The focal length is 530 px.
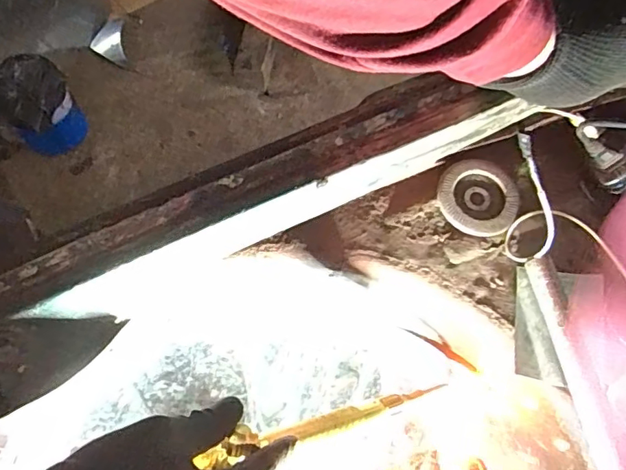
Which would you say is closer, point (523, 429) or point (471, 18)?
point (471, 18)

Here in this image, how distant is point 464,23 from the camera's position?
10.01 inches

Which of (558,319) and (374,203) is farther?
(374,203)

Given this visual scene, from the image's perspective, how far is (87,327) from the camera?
287 millimetres

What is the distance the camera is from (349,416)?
1.463ft

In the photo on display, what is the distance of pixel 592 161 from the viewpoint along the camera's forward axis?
21.59 inches

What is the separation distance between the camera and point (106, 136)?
1506mm

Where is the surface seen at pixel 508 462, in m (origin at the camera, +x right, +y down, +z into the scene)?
(0.219, 0.254, 0.594)

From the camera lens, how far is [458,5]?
0.250 m

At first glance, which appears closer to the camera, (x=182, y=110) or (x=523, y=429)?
(x=523, y=429)

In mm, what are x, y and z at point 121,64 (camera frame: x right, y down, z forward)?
(-592, -526, 1644)

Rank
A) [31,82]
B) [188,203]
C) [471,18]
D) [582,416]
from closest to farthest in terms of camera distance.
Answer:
[471,18] → [188,203] → [582,416] → [31,82]

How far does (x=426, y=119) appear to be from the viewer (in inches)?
12.67

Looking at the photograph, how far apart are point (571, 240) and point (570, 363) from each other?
5.08 inches

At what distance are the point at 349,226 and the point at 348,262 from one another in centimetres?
4.0

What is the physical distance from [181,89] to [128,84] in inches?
6.50

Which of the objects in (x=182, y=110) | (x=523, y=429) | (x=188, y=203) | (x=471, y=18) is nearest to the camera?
(x=471, y=18)

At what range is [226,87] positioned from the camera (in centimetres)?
158.9

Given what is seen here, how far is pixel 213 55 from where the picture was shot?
1690 millimetres

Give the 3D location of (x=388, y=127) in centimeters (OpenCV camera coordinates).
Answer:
(4.5, -6.5, 32.1)

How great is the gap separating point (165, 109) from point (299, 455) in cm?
123.4

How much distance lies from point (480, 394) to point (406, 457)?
0.113 m

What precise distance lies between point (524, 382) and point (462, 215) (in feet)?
0.594
